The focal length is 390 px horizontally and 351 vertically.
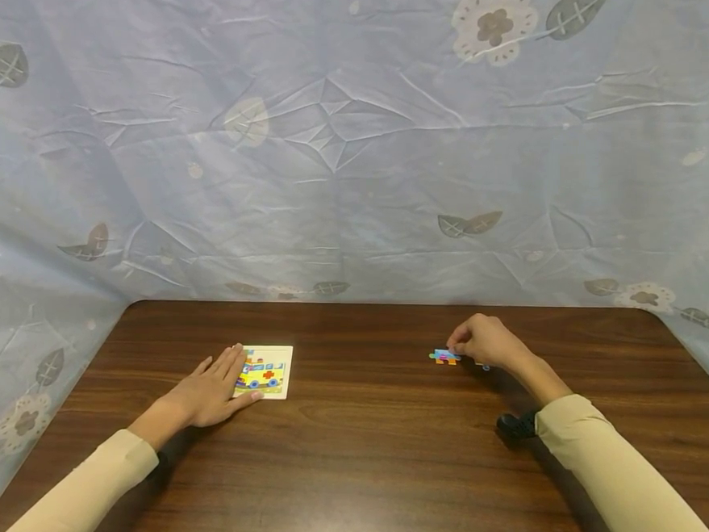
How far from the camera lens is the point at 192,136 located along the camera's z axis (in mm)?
491

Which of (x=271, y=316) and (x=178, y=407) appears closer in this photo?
(x=178, y=407)

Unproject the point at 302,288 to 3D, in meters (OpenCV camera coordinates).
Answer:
(-0.099, 0.046, 0.729)

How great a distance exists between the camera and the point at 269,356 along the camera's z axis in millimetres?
666

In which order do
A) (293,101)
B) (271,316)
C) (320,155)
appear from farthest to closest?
(271,316)
(320,155)
(293,101)

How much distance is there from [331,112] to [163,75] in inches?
8.04

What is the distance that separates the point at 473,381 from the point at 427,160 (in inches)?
15.16

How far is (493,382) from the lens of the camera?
0.643 m

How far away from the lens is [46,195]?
0.506 metres

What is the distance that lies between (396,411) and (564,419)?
217 mm

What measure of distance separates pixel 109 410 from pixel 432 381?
51.4 centimetres

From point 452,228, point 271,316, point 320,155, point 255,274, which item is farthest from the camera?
point 271,316

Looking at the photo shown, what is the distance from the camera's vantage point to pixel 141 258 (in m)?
0.662

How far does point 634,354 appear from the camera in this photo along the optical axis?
69.9cm

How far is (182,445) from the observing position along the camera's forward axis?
0.531 meters

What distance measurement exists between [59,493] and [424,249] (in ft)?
1.892

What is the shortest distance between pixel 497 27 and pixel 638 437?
59.5 cm

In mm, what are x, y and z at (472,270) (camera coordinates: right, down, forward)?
(198, 9, 697)

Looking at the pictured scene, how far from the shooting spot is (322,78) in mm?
434

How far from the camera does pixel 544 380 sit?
1.691 ft

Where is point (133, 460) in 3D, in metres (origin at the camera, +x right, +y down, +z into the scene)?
(-0.245, 0.239, 0.405)

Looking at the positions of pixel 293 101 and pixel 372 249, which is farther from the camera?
pixel 372 249
